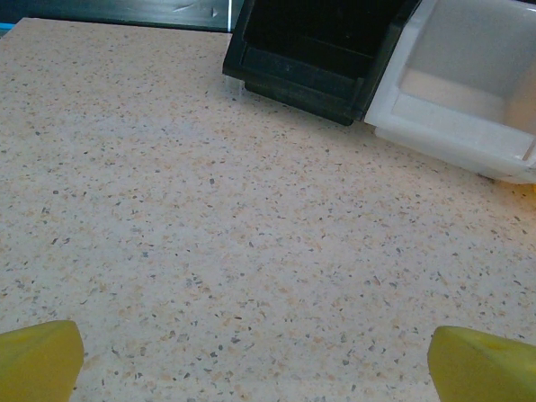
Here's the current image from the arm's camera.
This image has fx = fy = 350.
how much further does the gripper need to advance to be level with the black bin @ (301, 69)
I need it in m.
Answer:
0.219 m
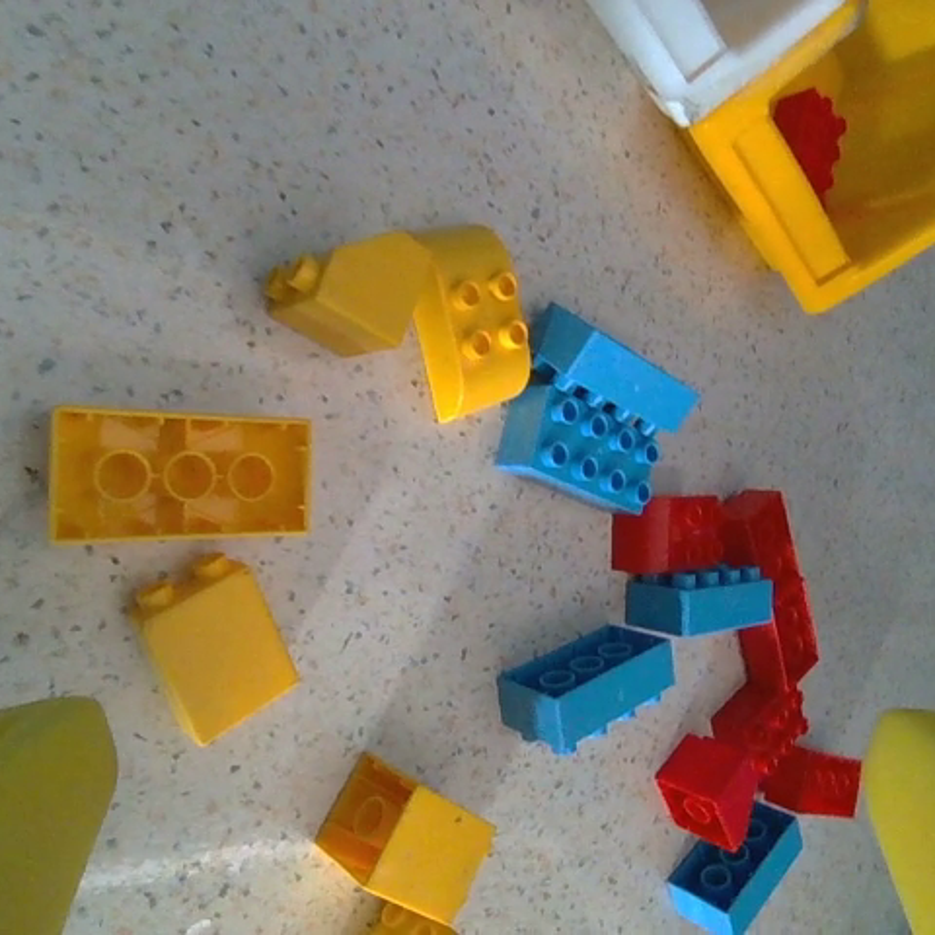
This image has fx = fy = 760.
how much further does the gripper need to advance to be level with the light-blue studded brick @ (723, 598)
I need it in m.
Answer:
0.191 m
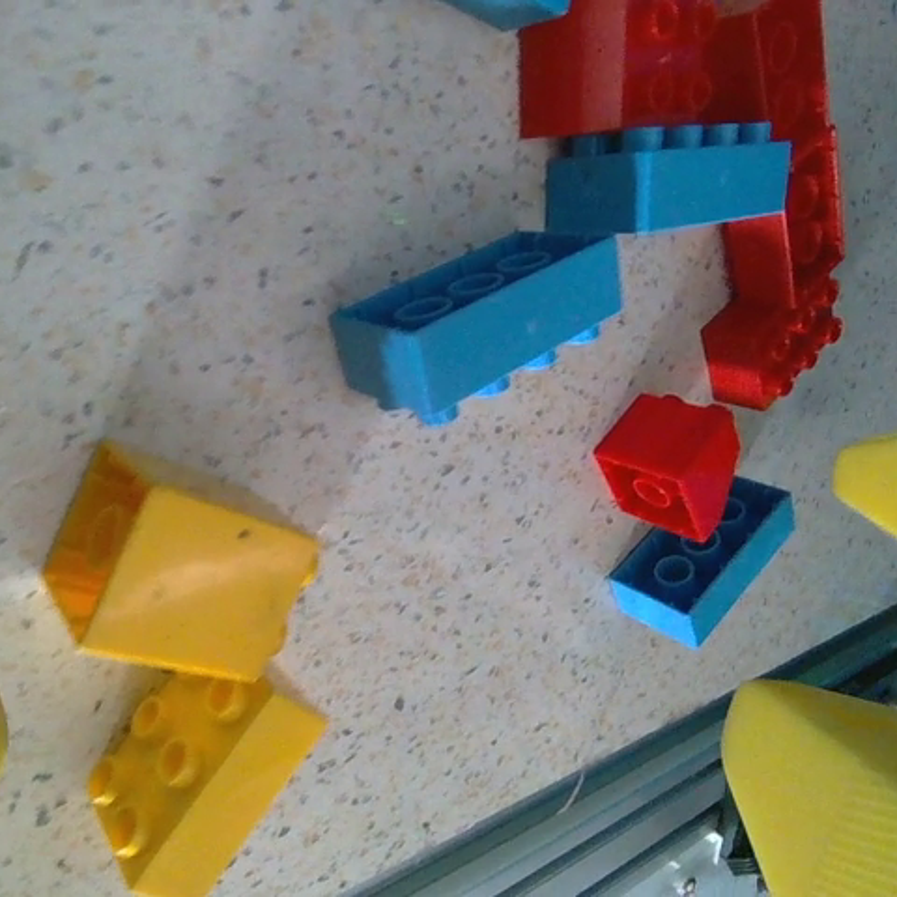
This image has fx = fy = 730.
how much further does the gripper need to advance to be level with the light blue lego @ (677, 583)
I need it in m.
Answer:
0.135 m
